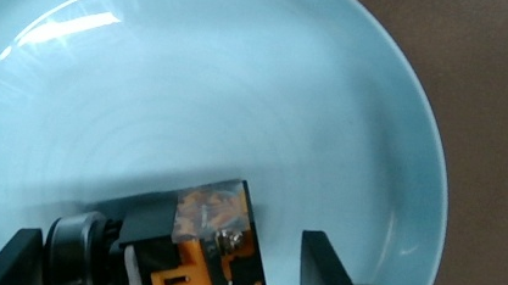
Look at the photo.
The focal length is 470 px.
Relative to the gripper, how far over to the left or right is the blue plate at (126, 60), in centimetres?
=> Left: 1.5 cm
